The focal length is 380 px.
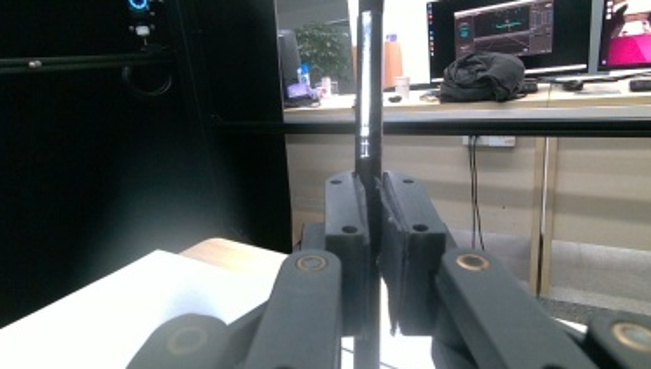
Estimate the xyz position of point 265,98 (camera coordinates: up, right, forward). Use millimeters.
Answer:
(308, -214, 1352)

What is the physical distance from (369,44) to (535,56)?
1.619 meters

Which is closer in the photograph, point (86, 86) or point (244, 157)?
point (86, 86)

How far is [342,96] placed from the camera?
2.097 metres

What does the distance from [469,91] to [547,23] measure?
0.453 metres

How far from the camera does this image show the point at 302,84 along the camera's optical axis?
200.6cm

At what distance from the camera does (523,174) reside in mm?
1289

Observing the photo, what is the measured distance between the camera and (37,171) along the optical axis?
1.141 metres

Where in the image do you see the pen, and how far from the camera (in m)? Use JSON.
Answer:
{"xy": [368, 84], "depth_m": 0.108}

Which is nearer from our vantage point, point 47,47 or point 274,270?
point 274,270

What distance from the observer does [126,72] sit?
4.325 ft

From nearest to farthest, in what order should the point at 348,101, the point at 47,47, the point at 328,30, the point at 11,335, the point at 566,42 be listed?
the point at 11,335, the point at 47,47, the point at 566,42, the point at 348,101, the point at 328,30

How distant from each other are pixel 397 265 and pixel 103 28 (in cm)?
149.5

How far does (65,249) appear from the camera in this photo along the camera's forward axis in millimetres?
1223

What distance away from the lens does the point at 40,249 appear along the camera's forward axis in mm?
1166

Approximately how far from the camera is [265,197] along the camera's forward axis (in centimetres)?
146.8

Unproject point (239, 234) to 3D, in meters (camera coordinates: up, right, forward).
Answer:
(-0.209, -0.362, 1.605)

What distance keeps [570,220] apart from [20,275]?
1.756m
